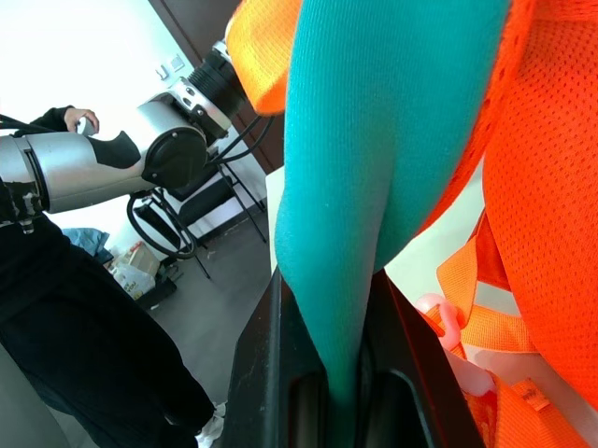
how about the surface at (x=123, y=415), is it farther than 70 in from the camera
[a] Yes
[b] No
[b]

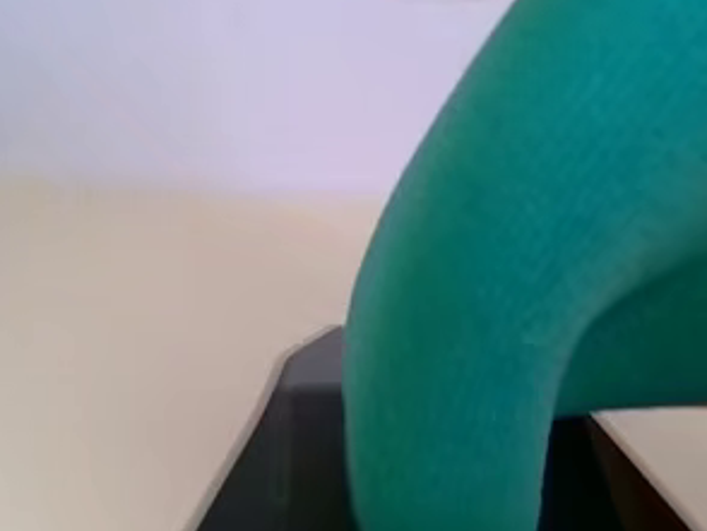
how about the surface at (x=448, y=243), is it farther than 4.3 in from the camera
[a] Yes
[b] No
[b]

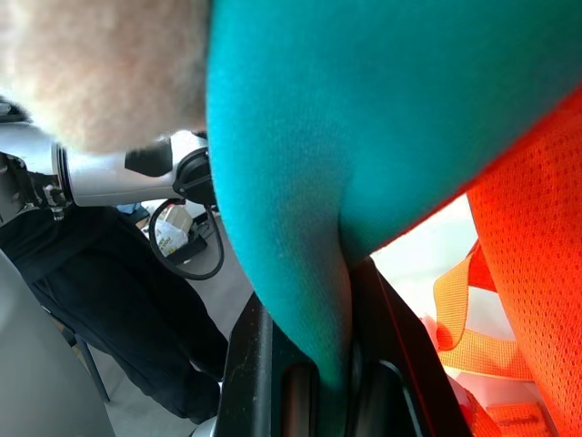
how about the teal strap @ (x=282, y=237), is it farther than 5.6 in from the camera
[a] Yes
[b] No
[b]

